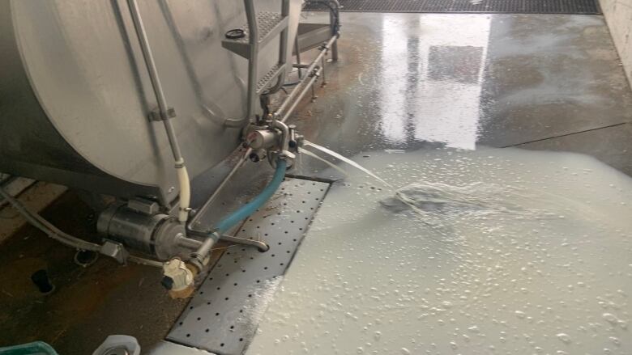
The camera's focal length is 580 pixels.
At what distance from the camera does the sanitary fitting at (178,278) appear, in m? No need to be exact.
2.61 m
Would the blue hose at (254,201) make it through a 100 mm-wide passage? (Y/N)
Y
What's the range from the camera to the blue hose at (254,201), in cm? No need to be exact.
313 cm
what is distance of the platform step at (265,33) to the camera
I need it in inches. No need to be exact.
125 in
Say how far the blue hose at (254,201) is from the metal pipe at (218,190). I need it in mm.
245 mm
